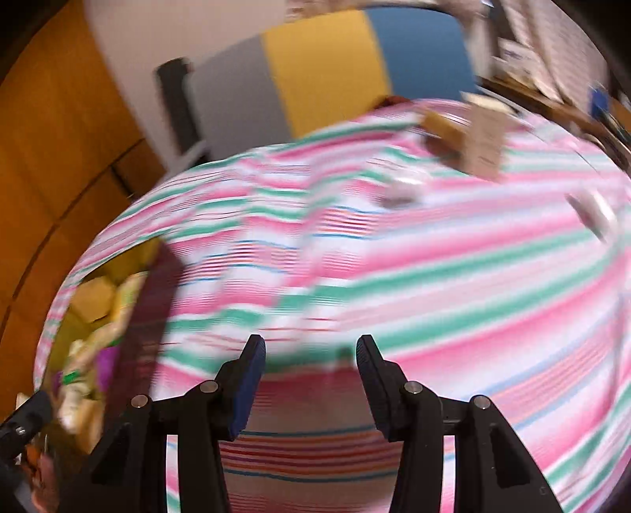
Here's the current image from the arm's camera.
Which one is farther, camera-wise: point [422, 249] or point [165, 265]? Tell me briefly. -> Point [165, 265] is more distant.
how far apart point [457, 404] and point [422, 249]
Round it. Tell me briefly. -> Close to 14 cm.
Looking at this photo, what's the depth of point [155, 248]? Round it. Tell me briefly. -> Somewhere near 21 cm.
